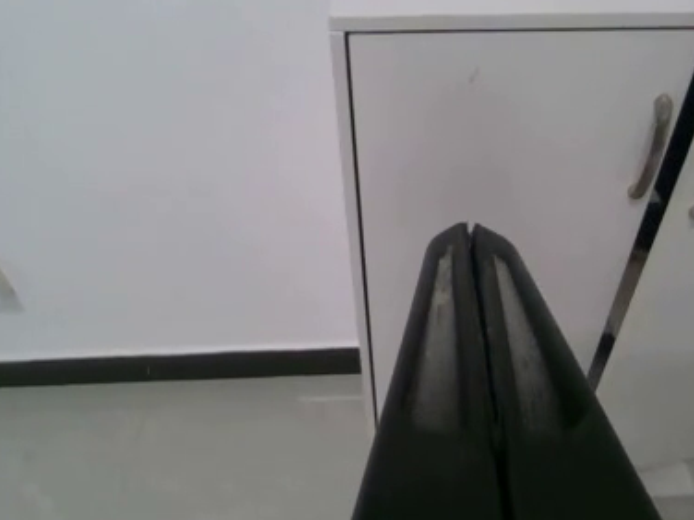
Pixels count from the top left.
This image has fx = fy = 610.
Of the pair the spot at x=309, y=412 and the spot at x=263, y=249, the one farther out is the spot at x=309, y=412.
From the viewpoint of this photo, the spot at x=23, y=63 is 28 inches away.
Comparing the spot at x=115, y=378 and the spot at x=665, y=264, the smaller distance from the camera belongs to the spot at x=665, y=264.
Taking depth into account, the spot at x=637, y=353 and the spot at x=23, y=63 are 28 inches apart.
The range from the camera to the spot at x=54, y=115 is 29 inches.
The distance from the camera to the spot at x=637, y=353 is 24 inches.
